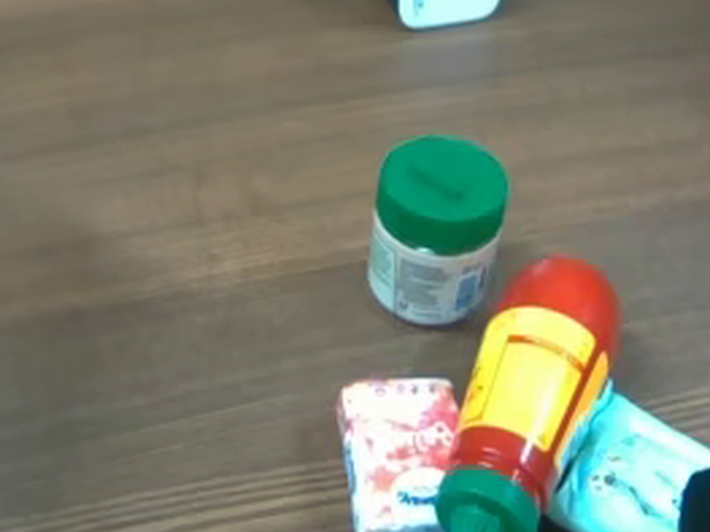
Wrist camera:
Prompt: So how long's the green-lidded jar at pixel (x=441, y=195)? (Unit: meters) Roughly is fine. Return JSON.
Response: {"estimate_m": 0.10}

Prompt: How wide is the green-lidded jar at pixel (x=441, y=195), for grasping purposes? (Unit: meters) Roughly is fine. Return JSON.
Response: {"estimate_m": 0.06}

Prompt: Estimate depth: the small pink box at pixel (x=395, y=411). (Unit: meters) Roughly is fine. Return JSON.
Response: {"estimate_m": 0.41}

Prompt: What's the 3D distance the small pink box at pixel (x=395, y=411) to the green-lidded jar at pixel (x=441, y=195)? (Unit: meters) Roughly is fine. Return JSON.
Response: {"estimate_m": 0.11}

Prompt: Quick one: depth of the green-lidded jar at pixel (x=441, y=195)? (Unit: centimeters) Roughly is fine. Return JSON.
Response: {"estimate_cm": 44}

